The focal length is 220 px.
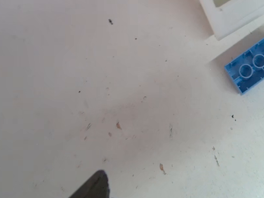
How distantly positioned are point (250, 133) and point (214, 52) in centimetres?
8.7

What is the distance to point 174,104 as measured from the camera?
9.37 inches

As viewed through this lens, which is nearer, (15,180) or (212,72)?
(212,72)

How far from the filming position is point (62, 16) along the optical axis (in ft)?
1.00

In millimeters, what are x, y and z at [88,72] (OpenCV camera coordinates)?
(-46, -31, 283)

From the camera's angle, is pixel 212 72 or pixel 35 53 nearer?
pixel 212 72

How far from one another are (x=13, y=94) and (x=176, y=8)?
219 mm

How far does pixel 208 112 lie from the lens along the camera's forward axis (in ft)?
0.73

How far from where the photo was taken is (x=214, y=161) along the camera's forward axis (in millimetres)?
218

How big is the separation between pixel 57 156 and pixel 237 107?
204 mm

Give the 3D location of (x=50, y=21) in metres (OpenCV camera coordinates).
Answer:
(-0.097, -0.094, 0.311)

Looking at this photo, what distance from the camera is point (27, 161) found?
12.09 inches

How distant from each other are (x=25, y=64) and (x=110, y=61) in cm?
11.1

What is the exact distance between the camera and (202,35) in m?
0.23

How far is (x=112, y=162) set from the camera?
264mm

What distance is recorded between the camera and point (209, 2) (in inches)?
6.80

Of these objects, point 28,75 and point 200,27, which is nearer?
point 200,27
